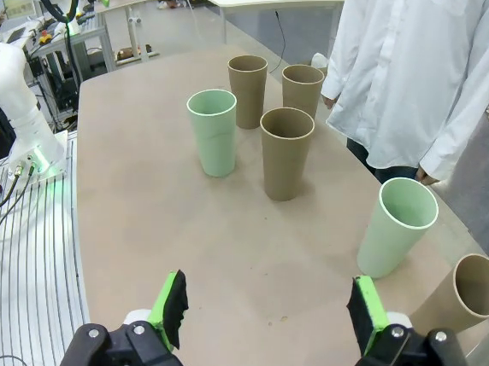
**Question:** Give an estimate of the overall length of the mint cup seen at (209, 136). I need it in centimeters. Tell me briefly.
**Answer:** Probably 17.1 cm.

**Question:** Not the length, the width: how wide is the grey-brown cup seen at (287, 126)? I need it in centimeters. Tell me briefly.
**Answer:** The grey-brown cup seen at (287, 126): about 7.1 cm.

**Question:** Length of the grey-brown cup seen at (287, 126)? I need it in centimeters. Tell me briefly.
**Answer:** Approximately 16.8 cm.

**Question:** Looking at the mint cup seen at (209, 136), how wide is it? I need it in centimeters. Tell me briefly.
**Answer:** Somewhere near 7.2 cm.

